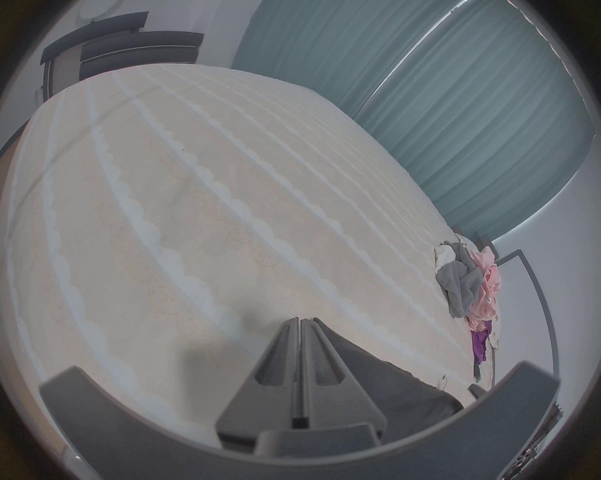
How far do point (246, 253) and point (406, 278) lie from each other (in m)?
0.251

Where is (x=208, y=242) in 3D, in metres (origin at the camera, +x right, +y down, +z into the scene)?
(-0.072, 0.001, 0.118)

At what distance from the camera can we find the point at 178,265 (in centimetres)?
9.8

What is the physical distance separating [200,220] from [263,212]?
2.34 inches

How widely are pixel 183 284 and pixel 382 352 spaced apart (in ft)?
0.657

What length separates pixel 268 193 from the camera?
6.85 inches

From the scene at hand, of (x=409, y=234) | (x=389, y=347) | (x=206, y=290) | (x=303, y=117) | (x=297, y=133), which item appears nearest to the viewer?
(x=206, y=290)

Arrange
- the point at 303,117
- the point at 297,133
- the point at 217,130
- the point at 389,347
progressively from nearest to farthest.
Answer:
the point at 389,347 → the point at 217,130 → the point at 297,133 → the point at 303,117

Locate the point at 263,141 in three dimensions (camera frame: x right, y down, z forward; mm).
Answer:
(-56, -151, 221)

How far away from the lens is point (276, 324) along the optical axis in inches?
4.45

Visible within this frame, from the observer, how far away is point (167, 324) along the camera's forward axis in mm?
78

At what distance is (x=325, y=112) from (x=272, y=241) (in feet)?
2.340

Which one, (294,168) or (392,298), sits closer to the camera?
(392,298)

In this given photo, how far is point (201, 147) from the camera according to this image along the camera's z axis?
0.158m

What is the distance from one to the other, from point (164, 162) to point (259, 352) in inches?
7.65

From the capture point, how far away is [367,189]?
31.9cm

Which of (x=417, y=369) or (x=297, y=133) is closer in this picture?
(x=417, y=369)

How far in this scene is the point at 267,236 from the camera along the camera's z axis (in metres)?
0.147

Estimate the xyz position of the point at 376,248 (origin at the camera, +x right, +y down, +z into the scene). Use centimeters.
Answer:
(11.4, 1.2, 22.7)

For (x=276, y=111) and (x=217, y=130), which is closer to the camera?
(x=217, y=130)

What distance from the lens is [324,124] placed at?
17.45 inches

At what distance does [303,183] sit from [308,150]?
0.107 metres

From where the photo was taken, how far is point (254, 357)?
0.094 m
